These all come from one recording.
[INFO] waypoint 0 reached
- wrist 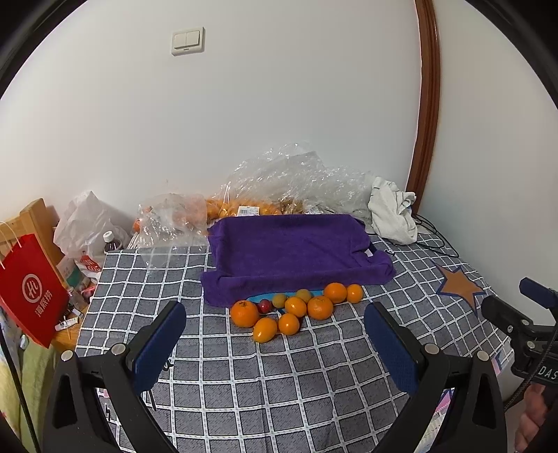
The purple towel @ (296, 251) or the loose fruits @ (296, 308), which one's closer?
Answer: the loose fruits
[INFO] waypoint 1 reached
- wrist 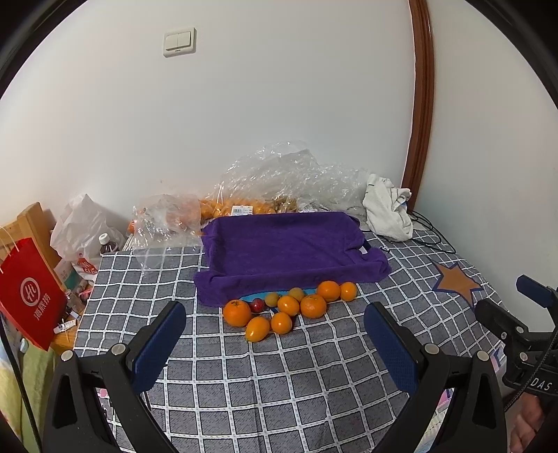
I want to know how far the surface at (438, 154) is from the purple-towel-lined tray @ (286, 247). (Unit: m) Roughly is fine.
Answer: 0.64 metres
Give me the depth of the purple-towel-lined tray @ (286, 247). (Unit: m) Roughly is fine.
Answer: 0.47 metres
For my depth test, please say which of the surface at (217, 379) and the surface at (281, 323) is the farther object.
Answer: the surface at (281, 323)
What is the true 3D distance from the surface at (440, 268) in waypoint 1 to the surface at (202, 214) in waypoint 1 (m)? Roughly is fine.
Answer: 0.64 metres
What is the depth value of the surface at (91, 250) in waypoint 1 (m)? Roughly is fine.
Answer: 0.43 metres
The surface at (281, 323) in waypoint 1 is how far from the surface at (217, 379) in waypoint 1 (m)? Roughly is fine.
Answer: 0.12 metres
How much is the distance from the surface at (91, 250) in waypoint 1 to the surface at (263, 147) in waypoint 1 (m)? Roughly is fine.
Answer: 0.57 metres
